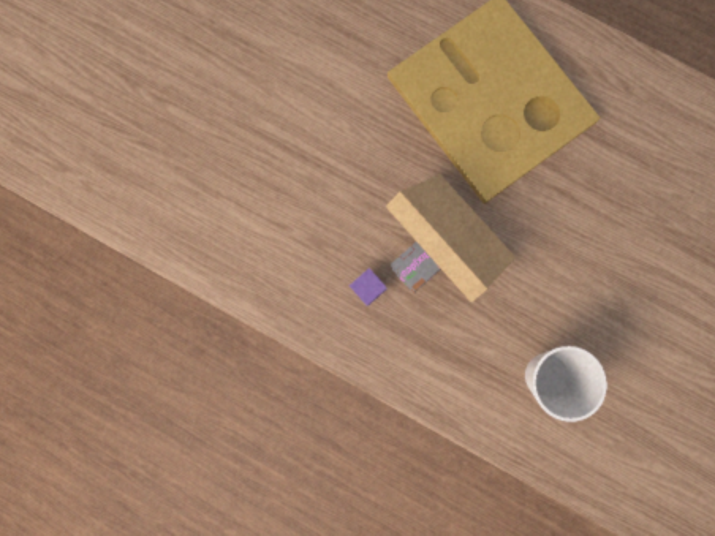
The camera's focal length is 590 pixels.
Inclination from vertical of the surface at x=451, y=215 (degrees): 35°
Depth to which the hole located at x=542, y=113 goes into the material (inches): 0.8 inches
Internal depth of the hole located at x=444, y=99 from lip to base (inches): 0.3 inches
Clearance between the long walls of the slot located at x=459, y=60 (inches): 0.8 inches
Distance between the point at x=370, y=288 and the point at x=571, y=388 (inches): 11.0 inches
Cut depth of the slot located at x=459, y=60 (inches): 0.4 inches
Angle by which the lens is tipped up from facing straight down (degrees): 7°
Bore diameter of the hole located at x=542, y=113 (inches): 1.9 inches
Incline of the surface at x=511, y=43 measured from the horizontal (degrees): 0°
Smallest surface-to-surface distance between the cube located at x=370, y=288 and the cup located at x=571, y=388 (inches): 7.8 inches
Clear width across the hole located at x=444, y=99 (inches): 1.4 inches
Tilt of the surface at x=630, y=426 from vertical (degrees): 90°
